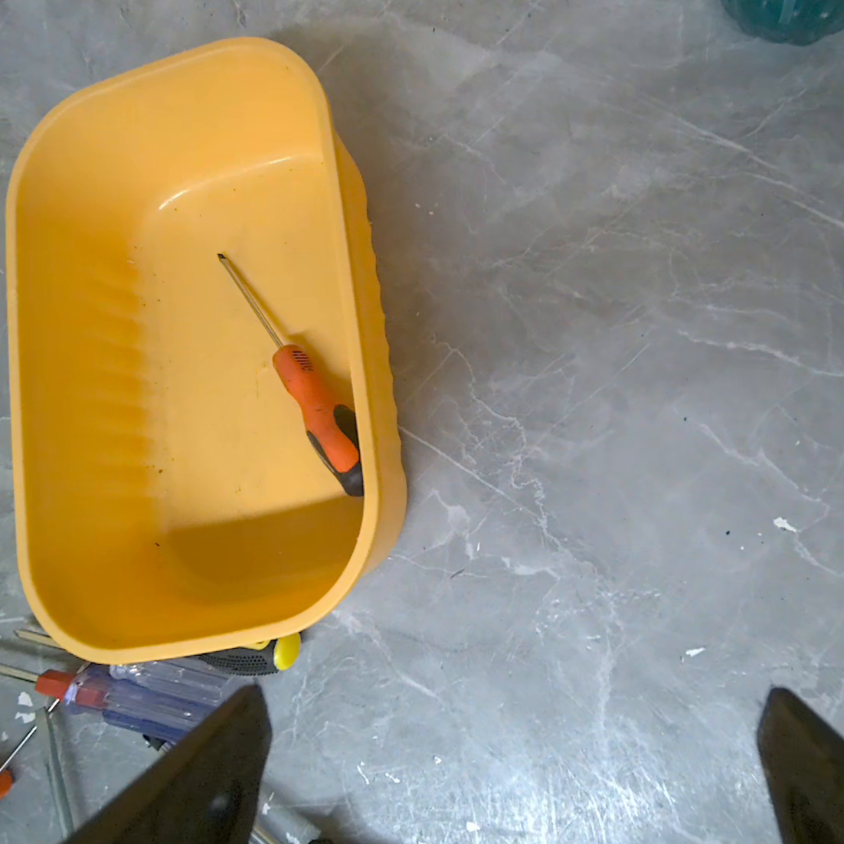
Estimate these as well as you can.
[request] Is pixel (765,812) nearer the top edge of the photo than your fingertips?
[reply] no
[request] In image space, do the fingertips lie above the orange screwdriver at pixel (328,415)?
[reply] no
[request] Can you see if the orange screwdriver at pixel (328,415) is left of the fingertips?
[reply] yes
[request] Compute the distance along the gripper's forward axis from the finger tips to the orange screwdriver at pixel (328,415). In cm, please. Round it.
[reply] 16 cm
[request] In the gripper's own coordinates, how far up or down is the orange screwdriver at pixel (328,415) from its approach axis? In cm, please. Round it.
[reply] down 2 cm
